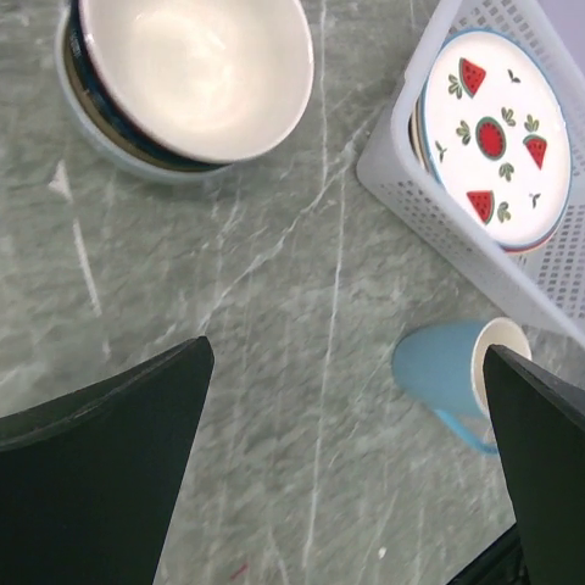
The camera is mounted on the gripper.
**Is more or less of the light blue mug found on the photo's right half than on its left half?**
More

**Assuming grippers parked at each side edge of the image and the closer one picks things up, will the left gripper pick up the light blue mug?**
No

